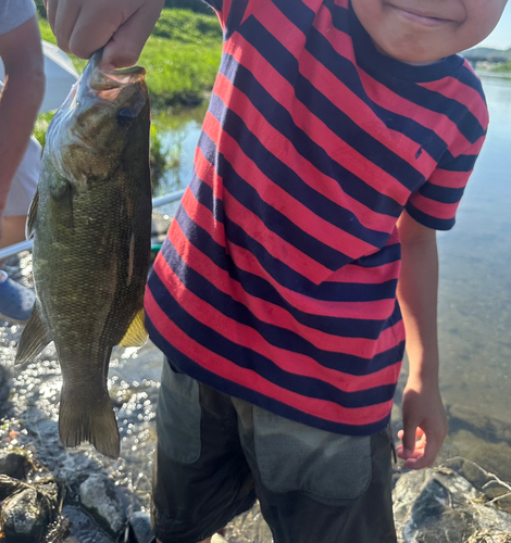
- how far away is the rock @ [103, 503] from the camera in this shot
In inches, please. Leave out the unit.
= 48.7
